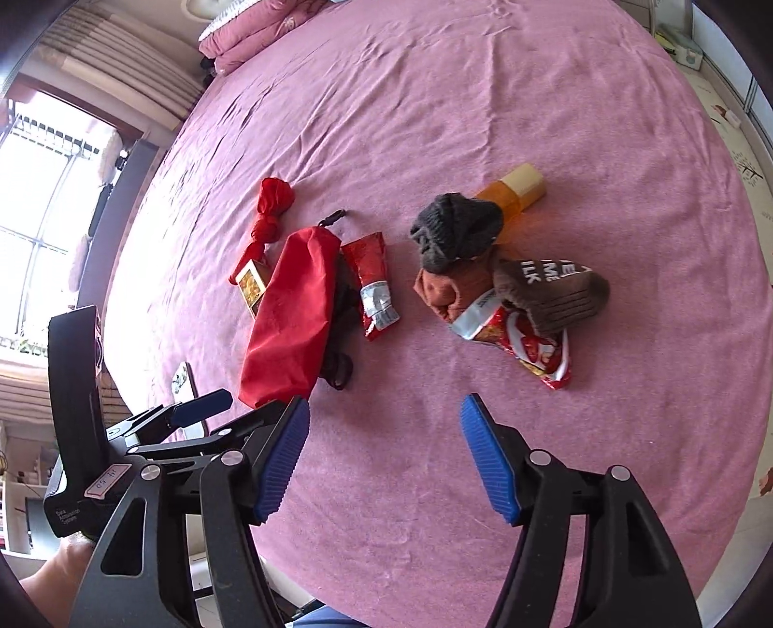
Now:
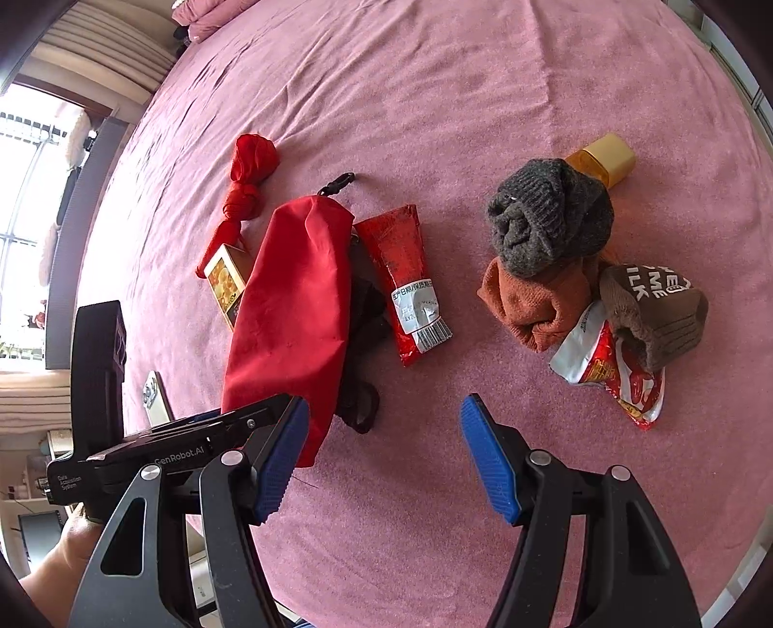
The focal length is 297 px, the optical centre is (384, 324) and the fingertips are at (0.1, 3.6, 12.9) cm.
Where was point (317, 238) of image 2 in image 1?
[315, 255]
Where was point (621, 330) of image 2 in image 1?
[508, 303]
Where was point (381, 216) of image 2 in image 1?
[358, 240]
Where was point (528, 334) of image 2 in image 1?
[445, 312]
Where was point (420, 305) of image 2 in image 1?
[378, 297]
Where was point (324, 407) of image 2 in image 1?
[312, 369]
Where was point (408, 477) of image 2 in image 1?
[371, 427]
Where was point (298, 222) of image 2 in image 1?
[304, 245]
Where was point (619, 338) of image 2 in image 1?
[514, 312]
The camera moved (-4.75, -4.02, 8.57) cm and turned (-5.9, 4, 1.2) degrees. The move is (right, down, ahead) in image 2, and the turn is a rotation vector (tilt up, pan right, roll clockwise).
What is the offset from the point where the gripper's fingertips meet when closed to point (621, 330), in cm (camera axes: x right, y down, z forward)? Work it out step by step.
Match in image 1: (508, 303)
Lens distortion: too large to triangulate
Depth by eye ≈ 11.7 cm
Right of the camera ≈ 12.2 cm
Down from the camera ≈ 0.3 cm
From the fingertips = (right, down, depth) - fingertips = (12.2, 0.3, 11.7) - (0.1, 3.6, 12.9) = (12.1, -3.3, -1.2) cm
Between the fingers? no
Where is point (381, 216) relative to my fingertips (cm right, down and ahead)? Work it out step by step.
Match in image 1: (358, 240)
Lens distortion: small
Corrected for the turn = (358, 240) rotated by (5.9, -4, -1.2) degrees = (333, 206)
Parallax in x = 333 - 381 = -48 px
Pixels from centre = 333 - 384 = -51 px
Depth = (focal length * move right - pixels from centre * move ahead) / parallax = (297 * (-4.75) - (-51) * 8.57) / (-48) = (-1410.75 - (-437.07)) / (-48) = -973.68 / (-48) = 20.3 cm
Right of the camera ≈ -0.2 cm
Down from the camera ≈ -7.8 cm
From the fingertips = (right, down, depth) - fingertips = (-0.2, -7.8, 20.3) - (0.1, 3.6, 12.9) = (-0.3, -11.4, 7.4) cm
Between the fingers? no
